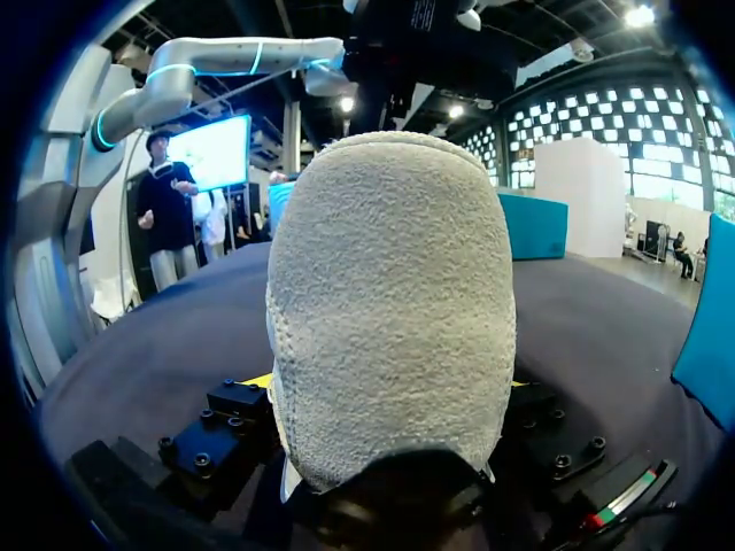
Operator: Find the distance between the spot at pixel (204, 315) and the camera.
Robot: 24.5 cm.
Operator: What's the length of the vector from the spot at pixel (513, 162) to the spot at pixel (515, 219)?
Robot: 629.2 cm.
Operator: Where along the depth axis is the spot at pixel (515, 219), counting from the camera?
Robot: 43.7 cm.
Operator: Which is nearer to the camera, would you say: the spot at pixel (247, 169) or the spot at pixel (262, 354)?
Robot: The spot at pixel (262, 354).
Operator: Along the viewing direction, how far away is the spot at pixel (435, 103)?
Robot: 501.9 cm.
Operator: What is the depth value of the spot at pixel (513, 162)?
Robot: 503.8 cm.
